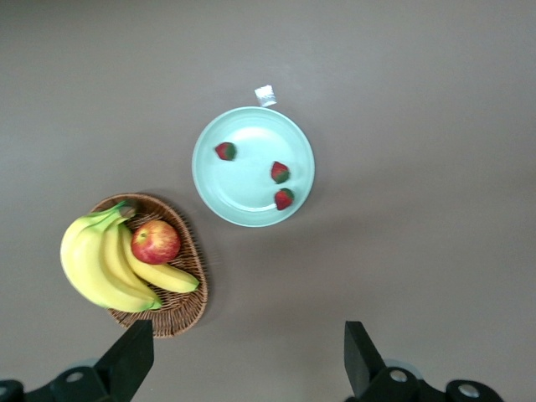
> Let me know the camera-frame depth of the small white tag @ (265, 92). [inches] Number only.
20.6
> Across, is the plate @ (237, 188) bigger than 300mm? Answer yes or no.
No.
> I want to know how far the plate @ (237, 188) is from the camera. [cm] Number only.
55.9
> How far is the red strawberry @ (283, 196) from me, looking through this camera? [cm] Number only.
52.7
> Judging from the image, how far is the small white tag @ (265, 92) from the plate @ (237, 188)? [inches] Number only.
6.5
